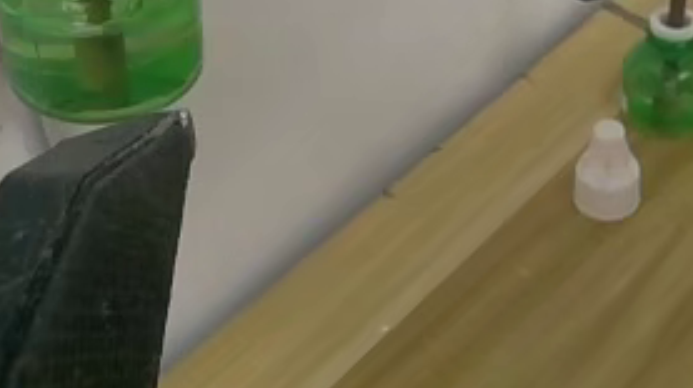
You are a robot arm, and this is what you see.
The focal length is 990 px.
How far does the white cap extend at its longest?
1) 0.087 meters
2) 0.044 meters
3) 0.343 meters
4) 0.173 meters
2
Can the hand, opened 0.054 meters, get around the white cap?
1) Yes
2) No
1
What distance separates the green liquid bottle from the white cap?
1) 0.264 meters
2) 2.102 meters
3) 0.527 meters
4) 1.052 meters
1
Depth reading at the green liquid bottle?
1) 0.068 meters
2) 0.206 meters
3) 0.119 meters
2
